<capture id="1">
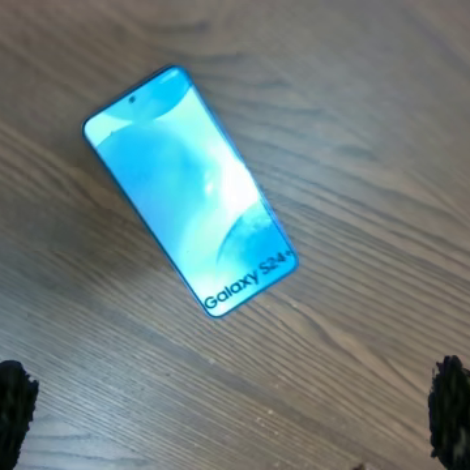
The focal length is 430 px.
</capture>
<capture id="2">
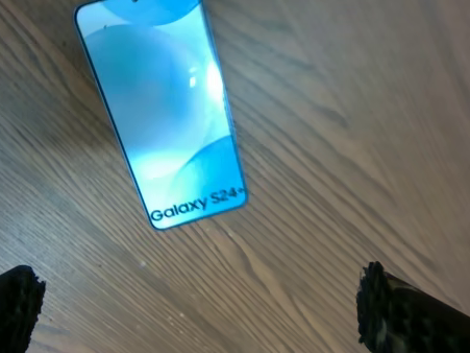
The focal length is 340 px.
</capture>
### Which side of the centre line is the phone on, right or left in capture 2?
Left.

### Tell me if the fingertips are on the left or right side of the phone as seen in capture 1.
Right.

